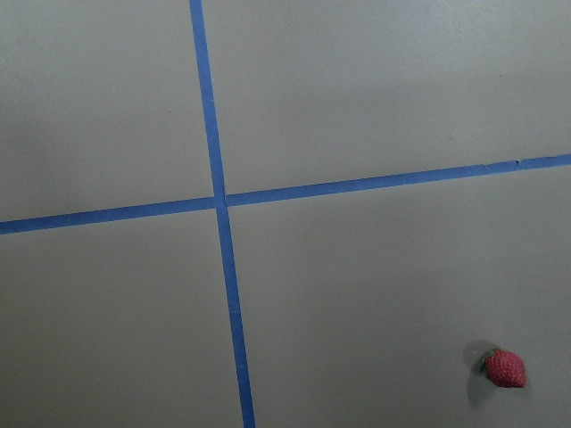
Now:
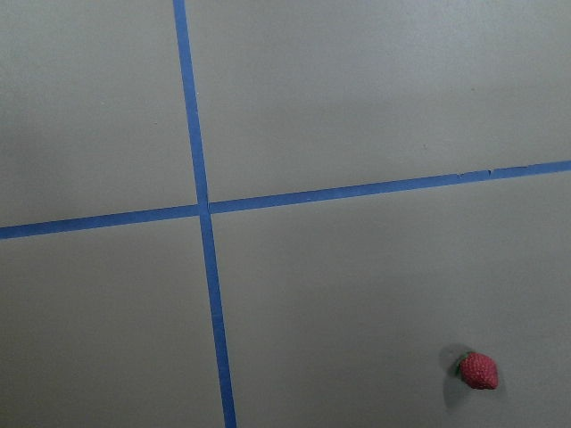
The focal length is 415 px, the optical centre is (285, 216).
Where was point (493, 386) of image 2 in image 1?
[521, 385]
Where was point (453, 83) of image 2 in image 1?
[480, 69]
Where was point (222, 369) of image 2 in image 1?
[240, 367]
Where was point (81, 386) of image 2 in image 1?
[95, 384]
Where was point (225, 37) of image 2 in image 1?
[242, 21]
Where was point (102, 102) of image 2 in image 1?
[113, 90]
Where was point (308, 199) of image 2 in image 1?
[328, 191]
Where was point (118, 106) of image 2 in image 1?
[130, 93]
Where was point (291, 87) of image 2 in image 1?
[311, 73]
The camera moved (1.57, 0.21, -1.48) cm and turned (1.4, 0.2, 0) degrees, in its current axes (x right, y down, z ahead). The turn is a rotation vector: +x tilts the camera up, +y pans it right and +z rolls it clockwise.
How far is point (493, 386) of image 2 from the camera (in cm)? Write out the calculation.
Match in image 1: (521, 385)
Lens distortion: small
With the camera's turn undone = (521, 385) rotated by (-1.4, -0.2, 0) degrees = (522, 397)
Disparity in x = 522 - 493 = 29 px
Pixels from centre = 522 - 285 = 237 px
Depth = (focal length * move right - pixels from centre * move ahead) / disparity = (415 * 1.57 - 237 * (-1.48)) / 29 = (651.55 - (-350.76)) / 29 = 1002.31 / 29 = 34.6 cm
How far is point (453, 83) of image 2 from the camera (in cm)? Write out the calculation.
Match in image 1: (480, 69)
Lens distortion: small
With the camera's turn undone = (480, 69) rotated by (-1.4, -0.2, 0) degrees = (477, 81)
Disparity in x = 477 - 453 = 24 px
Pixels from centre = 477 - 285 = 192 px
Depth = (focal length * move right - pixels from centre * move ahead) / disparity = (415 * 1.57 - 192 * (-1.48)) / 24 = (651.55 - (-284.16)) / 24 = 935.71 / 24 = 39.0 cm
